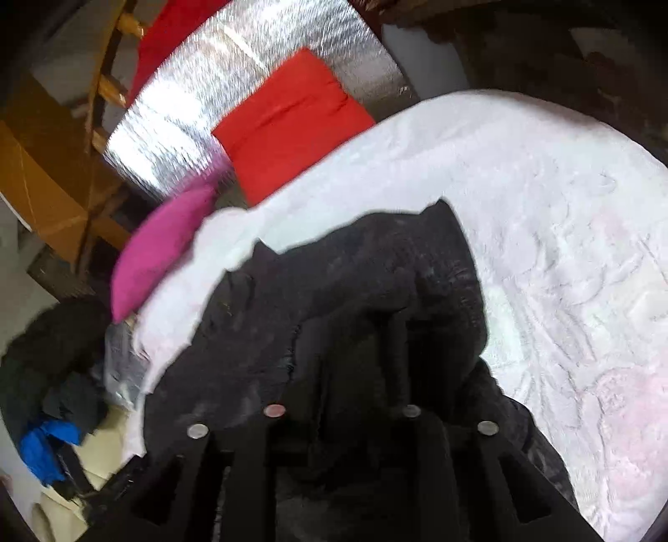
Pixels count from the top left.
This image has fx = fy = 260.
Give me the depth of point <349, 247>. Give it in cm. 23.1
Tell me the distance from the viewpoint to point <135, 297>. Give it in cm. 51.5
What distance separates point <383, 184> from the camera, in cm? 29.3
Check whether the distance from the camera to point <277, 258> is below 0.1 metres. No.
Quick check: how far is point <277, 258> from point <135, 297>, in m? 0.500
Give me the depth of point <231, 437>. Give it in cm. 7.2
